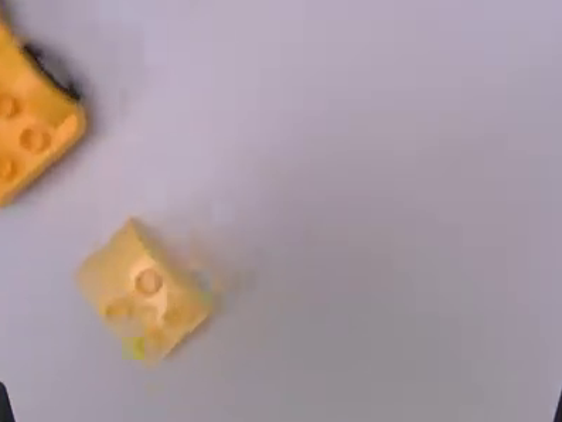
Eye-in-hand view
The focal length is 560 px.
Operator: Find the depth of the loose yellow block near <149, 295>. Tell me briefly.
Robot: In this image, the depth of the loose yellow block near <149, 295> is roughly 19.9 cm.
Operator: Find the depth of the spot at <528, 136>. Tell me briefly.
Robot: In this image, the depth of the spot at <528, 136> is roughly 21.8 cm.
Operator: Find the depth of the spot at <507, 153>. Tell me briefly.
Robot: In this image, the depth of the spot at <507, 153> is roughly 21.9 cm.
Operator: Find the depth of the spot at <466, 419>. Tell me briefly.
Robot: In this image, the depth of the spot at <466, 419> is roughly 22.5 cm.
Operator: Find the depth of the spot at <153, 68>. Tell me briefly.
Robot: In this image, the depth of the spot at <153, 68> is roughly 21.6 cm.
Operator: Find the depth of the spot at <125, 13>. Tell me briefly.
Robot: In this image, the depth of the spot at <125, 13> is roughly 21.4 cm.
